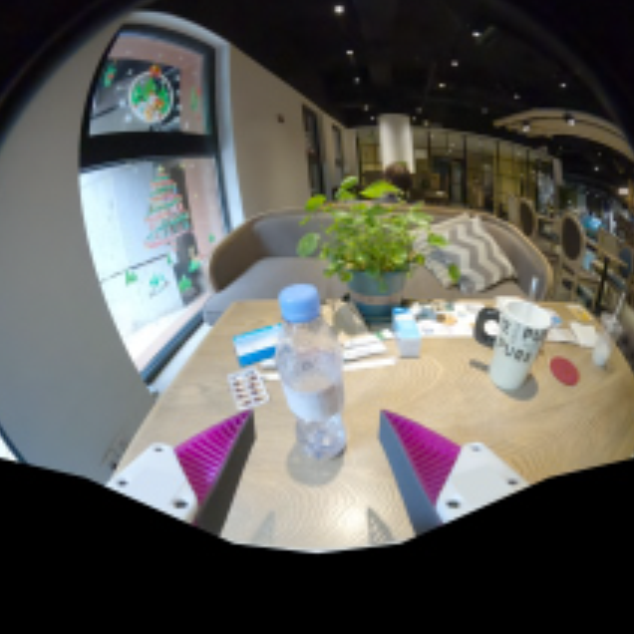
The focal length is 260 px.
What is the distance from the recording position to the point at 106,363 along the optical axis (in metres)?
0.632

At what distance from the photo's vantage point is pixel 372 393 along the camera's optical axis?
1.258ft

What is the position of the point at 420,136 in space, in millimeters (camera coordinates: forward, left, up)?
(4601, -2388, 4196)

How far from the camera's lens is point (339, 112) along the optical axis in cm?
421.2

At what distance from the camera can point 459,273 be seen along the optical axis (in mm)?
559

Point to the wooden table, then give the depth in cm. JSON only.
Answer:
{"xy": [462, 402], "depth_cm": 34.0}

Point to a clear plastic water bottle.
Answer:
[309, 372]

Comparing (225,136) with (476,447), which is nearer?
(476,447)

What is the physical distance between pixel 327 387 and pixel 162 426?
0.302 m

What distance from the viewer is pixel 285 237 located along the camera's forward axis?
1.575m

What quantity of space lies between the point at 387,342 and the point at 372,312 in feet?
0.277

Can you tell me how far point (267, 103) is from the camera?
1.828m

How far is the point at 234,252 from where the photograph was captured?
139.2 cm

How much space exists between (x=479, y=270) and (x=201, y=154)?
1738mm

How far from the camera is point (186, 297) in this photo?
1.334 m

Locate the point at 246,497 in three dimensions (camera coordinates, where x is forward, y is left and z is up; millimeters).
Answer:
(246, 84, -214)

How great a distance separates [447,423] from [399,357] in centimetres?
16.1

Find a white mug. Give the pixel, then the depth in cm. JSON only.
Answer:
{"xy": [515, 342], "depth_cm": 29.8}

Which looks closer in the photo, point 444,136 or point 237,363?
point 237,363

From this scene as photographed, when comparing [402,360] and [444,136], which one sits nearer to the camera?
[402,360]

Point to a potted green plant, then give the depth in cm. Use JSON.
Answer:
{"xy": [375, 246], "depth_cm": 46.2}
